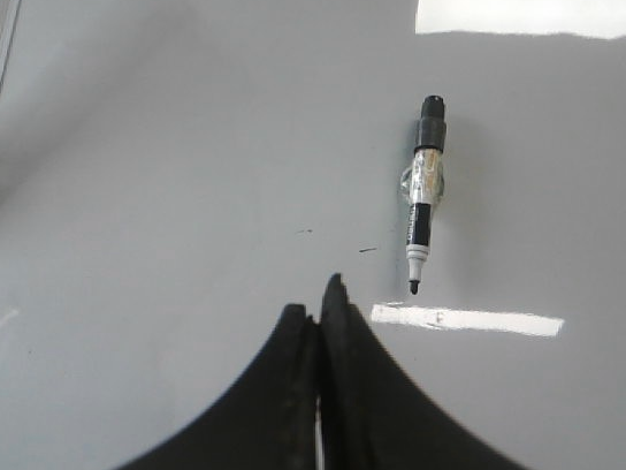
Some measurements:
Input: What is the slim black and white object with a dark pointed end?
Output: It is a marker with its tip exposed.
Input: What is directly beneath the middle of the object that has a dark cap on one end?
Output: A small, clear, roundish piece lies under it on the pale grey surface.
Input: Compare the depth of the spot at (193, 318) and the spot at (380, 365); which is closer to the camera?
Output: spot at (380, 365)
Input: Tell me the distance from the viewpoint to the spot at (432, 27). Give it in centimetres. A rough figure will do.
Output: 42
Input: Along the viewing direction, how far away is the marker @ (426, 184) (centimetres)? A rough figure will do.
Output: 36
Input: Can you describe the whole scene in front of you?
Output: You are facing a mostly bare, pale grey surface with a black and white marker on the right side. There are bright white strips above and below the marker and a few small dark marks to its left. Your dark gripper fingers reach in from the bottom of the view.
